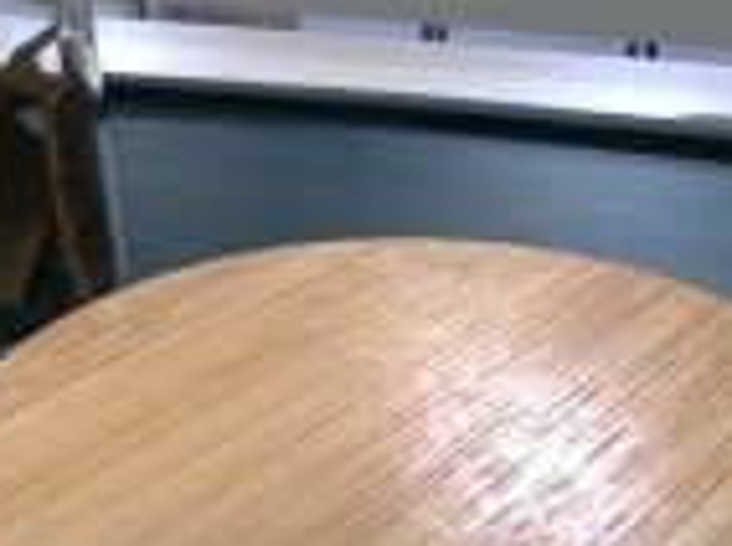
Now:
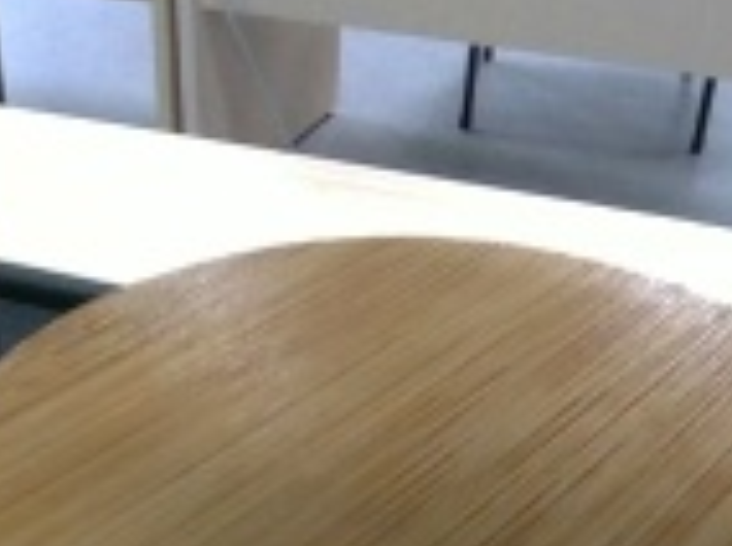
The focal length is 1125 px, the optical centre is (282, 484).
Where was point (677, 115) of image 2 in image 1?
hidden
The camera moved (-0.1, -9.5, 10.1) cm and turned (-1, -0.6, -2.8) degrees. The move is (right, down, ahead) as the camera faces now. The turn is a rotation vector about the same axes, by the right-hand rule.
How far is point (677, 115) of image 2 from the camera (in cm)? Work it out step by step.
In image 1: hidden, so can't triangulate
Depth by eye ≈ 215.1 cm
